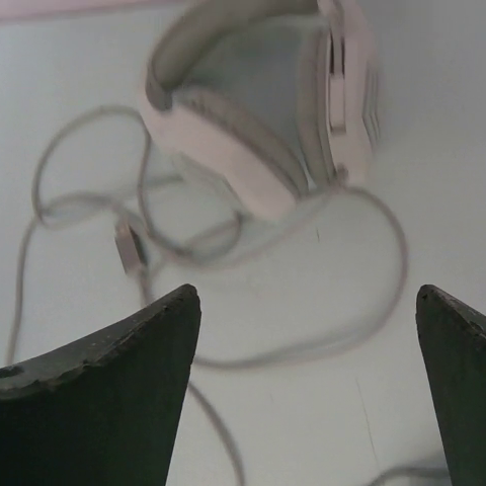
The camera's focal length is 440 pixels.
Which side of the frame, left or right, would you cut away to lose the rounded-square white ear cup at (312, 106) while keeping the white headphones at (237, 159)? Right
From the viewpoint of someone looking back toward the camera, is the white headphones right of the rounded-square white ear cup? Yes
